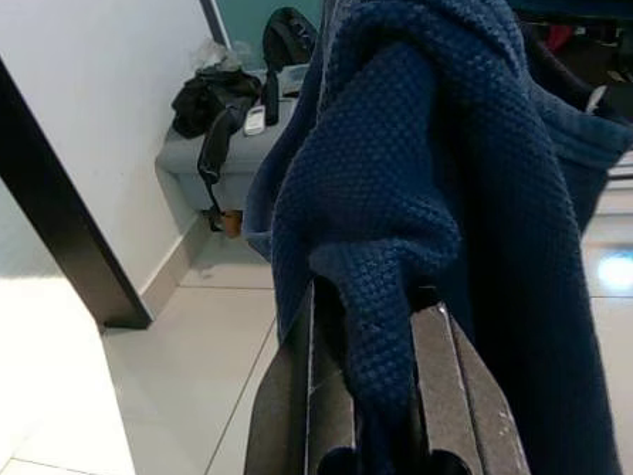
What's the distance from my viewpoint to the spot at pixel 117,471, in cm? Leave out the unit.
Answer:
108.6
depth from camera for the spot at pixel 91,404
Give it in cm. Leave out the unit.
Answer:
120.8
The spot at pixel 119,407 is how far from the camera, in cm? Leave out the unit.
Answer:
119.1
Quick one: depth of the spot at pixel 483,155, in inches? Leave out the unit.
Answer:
3.4
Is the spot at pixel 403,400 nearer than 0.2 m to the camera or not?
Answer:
yes
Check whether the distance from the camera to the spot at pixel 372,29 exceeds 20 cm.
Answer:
no
